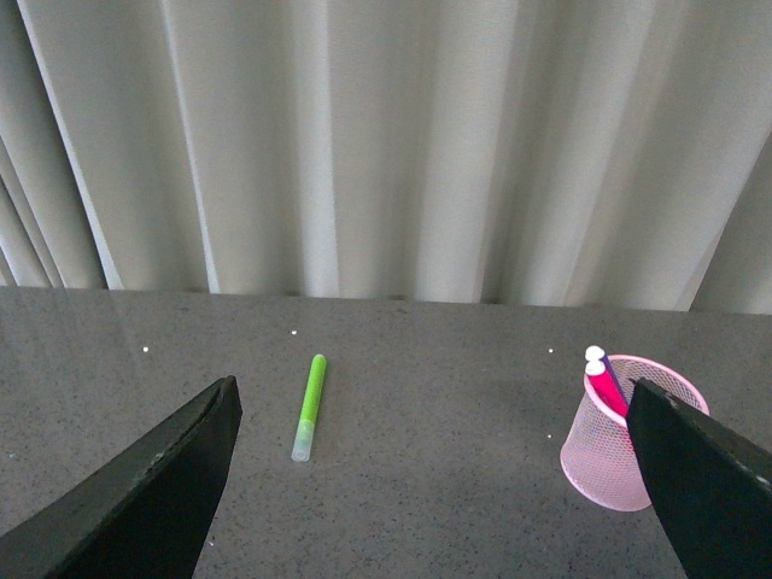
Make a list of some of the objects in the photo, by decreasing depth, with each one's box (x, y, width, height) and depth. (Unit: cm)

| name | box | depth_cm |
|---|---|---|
| gray curtain | [0, 0, 772, 314] | 58.3 |
| green marker | [292, 355, 35, 107] | 42.7 |
| red marker | [585, 359, 43, 58] | 37.7 |

